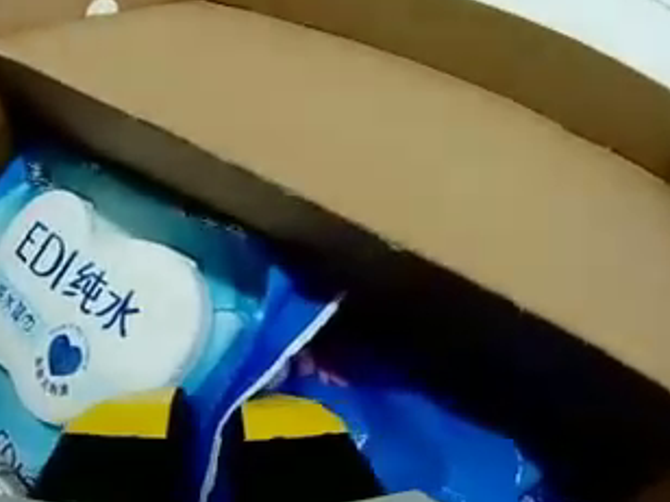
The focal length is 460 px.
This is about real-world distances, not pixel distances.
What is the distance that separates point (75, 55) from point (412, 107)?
12.8cm

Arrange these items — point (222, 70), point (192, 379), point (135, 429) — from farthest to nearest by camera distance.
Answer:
point (222, 70) → point (192, 379) → point (135, 429)

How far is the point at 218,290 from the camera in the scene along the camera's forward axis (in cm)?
12.7

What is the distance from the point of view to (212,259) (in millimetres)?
129

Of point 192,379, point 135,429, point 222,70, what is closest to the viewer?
point 135,429

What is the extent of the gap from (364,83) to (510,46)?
82 millimetres

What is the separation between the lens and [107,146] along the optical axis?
0.451 feet

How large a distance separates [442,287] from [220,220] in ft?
0.221

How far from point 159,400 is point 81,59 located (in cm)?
12.3

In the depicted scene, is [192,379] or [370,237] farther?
[192,379]

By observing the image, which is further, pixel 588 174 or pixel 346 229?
pixel 588 174

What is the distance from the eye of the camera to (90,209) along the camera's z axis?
0.495 ft

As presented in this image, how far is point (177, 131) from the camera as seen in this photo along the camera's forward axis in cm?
10.6

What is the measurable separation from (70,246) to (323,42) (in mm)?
150

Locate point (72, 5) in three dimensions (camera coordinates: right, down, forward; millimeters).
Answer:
(-123, -121, 174)

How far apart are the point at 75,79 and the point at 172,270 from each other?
0.070 m

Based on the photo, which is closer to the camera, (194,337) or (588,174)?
(194,337)

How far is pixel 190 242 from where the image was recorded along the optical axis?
0.134m

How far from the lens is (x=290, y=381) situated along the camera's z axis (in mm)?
121

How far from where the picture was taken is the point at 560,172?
0.144 m

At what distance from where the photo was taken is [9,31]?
0.492 feet

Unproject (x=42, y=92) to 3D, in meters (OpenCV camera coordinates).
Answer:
(-0.104, -0.057, 0.134)

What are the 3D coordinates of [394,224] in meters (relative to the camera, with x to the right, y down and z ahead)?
(0.013, -0.005, 0.095)
